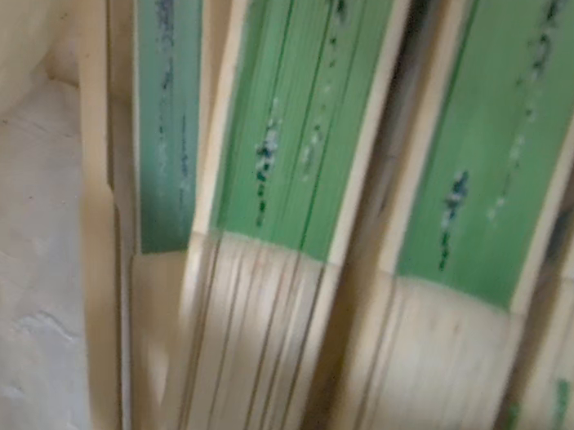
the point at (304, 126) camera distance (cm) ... 9
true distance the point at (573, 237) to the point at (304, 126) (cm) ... 4
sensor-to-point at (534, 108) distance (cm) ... 9
